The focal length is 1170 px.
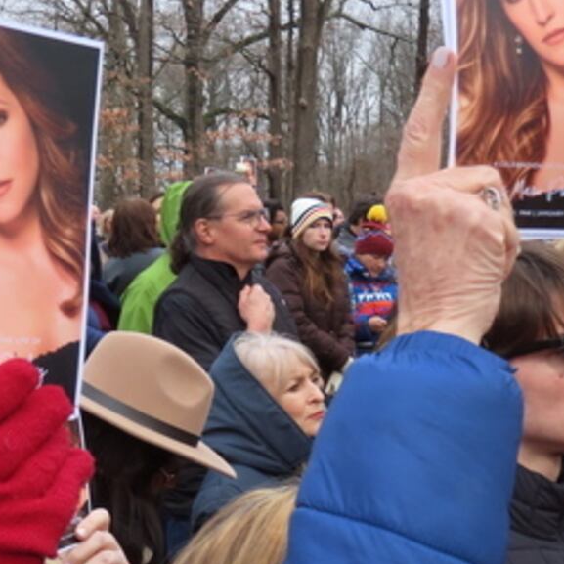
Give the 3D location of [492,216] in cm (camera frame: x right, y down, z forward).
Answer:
(23, -7, 126)

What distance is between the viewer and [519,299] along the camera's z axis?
234 cm

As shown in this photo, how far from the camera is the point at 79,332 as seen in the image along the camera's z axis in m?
2.80

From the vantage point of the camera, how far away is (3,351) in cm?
268

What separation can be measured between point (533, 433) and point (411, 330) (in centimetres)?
123

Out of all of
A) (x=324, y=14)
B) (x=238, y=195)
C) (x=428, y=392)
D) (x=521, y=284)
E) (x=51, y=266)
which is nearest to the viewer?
(x=428, y=392)

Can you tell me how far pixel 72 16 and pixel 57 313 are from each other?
2697 cm

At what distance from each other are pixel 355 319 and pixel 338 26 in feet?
115

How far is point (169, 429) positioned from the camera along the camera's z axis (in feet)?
10.1

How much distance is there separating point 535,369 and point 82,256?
1.12 m

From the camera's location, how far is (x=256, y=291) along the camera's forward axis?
5.16 meters

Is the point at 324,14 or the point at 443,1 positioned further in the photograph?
the point at 324,14

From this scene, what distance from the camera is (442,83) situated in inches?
60.9

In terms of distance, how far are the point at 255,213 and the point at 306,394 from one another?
1604 mm

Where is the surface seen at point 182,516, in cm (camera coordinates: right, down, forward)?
(-35, 83, 416)

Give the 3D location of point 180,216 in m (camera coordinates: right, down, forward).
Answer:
(-0.47, -0.30, 5.41)

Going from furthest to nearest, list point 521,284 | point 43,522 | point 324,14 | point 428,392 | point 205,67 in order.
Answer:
point 205,67
point 324,14
point 521,284
point 43,522
point 428,392

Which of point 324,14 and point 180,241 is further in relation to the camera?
point 324,14

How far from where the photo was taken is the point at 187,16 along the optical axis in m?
24.3

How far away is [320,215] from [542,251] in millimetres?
4833

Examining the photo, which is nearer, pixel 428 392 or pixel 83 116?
pixel 428 392

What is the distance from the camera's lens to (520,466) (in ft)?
7.72

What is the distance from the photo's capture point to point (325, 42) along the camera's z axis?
4221 centimetres
